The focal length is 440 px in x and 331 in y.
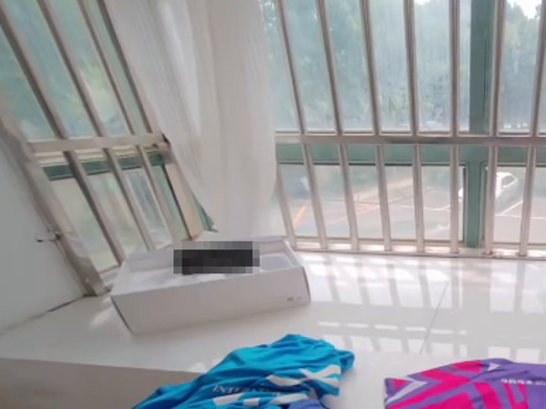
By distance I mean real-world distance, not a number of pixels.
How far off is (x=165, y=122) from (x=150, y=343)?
77.1cm

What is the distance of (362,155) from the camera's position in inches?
48.91

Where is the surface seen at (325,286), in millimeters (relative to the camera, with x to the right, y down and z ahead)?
(153, 348, 1496)

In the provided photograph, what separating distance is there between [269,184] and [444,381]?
0.953m

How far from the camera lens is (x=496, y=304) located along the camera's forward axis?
3.933ft

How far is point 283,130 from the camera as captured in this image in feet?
4.222

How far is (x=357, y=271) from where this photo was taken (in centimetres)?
139.7

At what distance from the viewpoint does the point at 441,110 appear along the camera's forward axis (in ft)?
3.895

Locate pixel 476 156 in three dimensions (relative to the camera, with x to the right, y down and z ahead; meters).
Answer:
(0.499, -0.184, 1.099)

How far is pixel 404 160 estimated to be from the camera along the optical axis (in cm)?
118.5

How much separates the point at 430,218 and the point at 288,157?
447 millimetres

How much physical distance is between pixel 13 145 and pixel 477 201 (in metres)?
1.001

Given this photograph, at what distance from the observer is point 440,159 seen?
1146mm

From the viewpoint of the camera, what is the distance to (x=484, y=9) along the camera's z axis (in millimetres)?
1005

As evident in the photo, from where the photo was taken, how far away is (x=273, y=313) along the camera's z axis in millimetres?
1075

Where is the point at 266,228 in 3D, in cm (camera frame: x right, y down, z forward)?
(-2.0, 9.4, 143.7)
